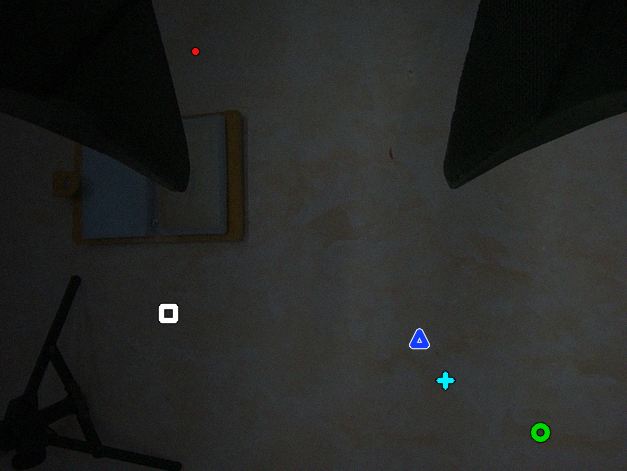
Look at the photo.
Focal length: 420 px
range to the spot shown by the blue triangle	31 centimetres.
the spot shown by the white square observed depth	36 centimetres.
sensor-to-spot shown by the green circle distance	29 centimetres.
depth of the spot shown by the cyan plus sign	30 centimetres.
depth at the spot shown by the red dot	35 centimetres.
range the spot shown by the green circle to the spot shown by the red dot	39 centimetres.
